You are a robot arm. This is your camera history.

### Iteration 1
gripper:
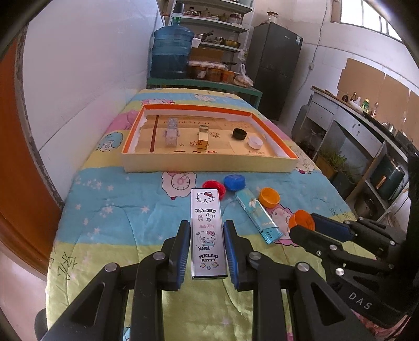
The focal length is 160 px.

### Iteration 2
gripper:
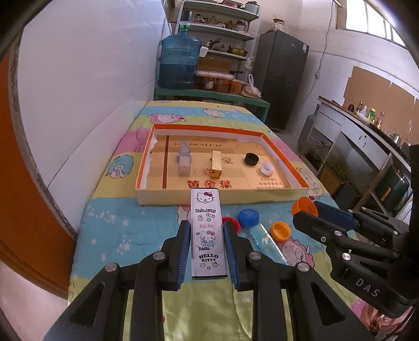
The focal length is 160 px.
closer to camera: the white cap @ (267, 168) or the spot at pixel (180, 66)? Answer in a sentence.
That would be the white cap @ (267, 168).
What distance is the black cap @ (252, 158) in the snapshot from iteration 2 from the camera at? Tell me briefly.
Estimated at 32.9 centimeters.
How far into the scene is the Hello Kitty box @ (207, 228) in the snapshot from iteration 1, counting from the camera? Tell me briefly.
12.1 centimeters or so.
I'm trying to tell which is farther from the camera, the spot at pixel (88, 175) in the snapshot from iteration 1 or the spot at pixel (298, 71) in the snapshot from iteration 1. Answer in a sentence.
My answer is the spot at pixel (298, 71) in the snapshot from iteration 1.
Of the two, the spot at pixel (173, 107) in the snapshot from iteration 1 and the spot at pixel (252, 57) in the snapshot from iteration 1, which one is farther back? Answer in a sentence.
The spot at pixel (252, 57) in the snapshot from iteration 1 is more distant.
